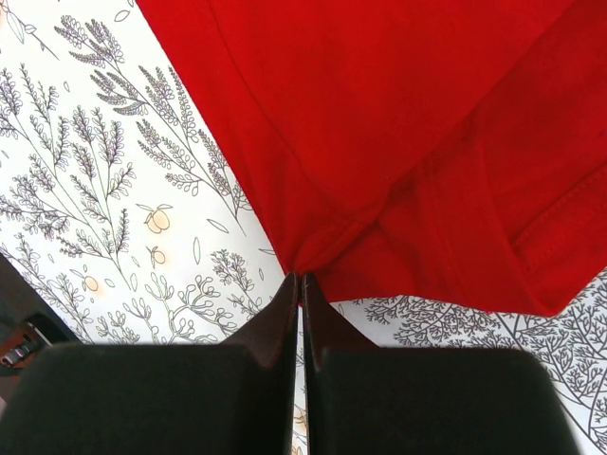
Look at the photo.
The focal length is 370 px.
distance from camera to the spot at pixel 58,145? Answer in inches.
Roughly 6.8 inches.
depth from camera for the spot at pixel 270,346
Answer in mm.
Roughly 77 millimetres.
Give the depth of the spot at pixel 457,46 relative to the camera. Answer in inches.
Roughly 4.1 inches.
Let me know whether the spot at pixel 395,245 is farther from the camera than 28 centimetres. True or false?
False.
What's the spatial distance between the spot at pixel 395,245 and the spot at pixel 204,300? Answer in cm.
Roughly 9.8 centimetres.
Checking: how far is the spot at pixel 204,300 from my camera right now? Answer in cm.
Roughly 18.1 centimetres.
